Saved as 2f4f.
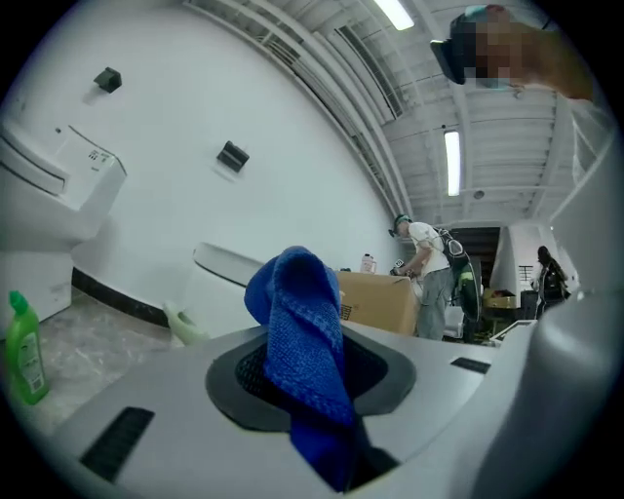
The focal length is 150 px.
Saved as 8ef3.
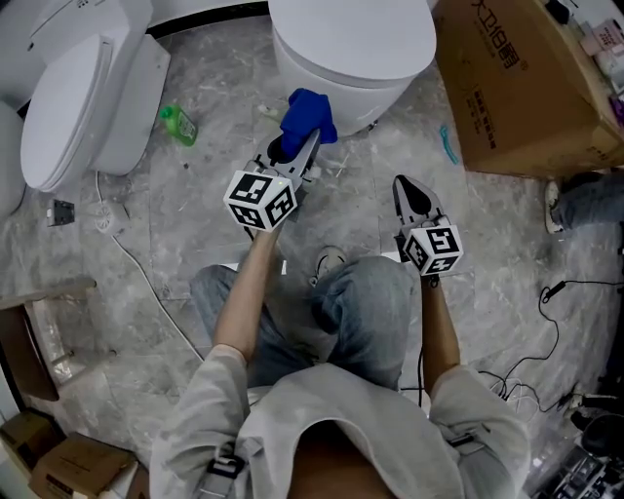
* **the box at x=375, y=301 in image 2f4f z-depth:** 657mm
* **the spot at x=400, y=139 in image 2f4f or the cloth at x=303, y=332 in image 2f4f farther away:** the spot at x=400, y=139 in image 2f4f
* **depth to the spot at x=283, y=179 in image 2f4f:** 1088mm
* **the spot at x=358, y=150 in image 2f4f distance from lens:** 1932mm
